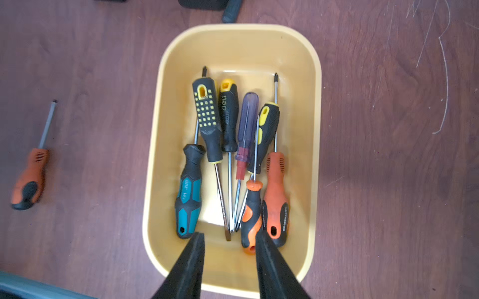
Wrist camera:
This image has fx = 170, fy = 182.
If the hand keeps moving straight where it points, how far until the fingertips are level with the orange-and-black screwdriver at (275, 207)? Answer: 7.8 centimeters
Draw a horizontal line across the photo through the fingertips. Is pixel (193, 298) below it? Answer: yes
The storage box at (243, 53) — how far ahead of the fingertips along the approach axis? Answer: 17.0 centimeters
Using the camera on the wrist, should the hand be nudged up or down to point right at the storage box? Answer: up
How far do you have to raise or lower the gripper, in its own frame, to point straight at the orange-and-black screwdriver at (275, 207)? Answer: 5.2 centimeters down
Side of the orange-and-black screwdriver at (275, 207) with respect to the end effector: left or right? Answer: right
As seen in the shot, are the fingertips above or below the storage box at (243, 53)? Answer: below
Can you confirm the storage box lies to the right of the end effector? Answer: yes
